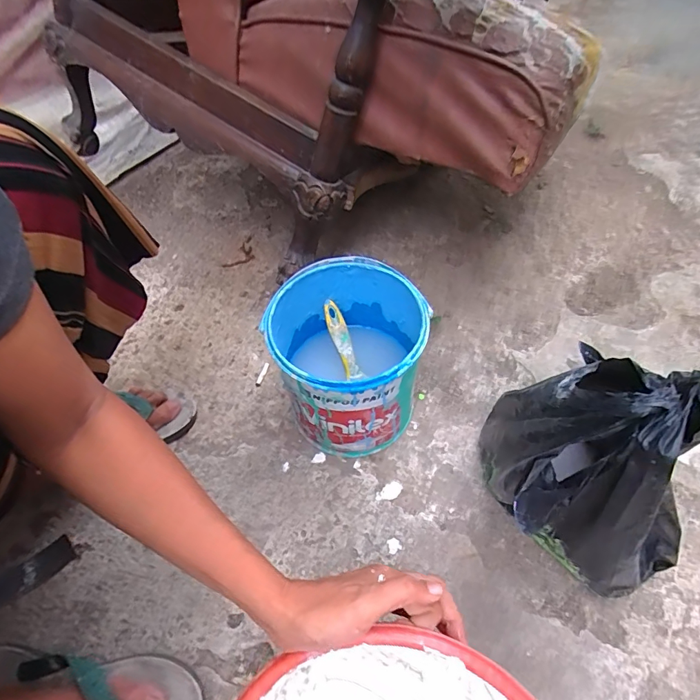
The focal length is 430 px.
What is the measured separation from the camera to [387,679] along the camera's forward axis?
36.9cm

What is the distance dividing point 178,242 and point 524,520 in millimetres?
803

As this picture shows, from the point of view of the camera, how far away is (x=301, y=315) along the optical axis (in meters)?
0.576

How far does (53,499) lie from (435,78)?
0.721 metres

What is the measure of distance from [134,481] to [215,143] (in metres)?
0.533

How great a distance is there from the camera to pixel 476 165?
1.840 feet

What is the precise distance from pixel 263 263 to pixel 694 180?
946mm

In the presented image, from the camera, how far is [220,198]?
95.4cm

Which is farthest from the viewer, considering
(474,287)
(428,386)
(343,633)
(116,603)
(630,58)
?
(630,58)

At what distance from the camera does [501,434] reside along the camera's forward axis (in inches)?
19.22

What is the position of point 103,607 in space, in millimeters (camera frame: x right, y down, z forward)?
(-274, 286, 472)

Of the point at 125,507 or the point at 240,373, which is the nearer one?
the point at 125,507

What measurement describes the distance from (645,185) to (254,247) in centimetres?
87.4

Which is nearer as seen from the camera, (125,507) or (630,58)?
(125,507)

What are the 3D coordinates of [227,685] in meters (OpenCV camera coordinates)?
(-0.123, 0.339, 0.430)

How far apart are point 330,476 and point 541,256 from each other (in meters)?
0.592

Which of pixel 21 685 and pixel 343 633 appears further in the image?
pixel 21 685

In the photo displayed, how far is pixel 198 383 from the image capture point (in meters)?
0.669

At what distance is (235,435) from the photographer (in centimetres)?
60.8

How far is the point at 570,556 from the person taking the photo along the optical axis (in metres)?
0.443

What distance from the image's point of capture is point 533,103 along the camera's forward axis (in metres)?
0.491

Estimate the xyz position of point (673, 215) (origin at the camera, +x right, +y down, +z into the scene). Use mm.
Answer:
(671, -279, 885)

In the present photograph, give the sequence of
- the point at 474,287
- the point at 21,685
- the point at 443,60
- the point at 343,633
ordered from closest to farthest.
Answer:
the point at 343,633 → the point at 21,685 → the point at 443,60 → the point at 474,287
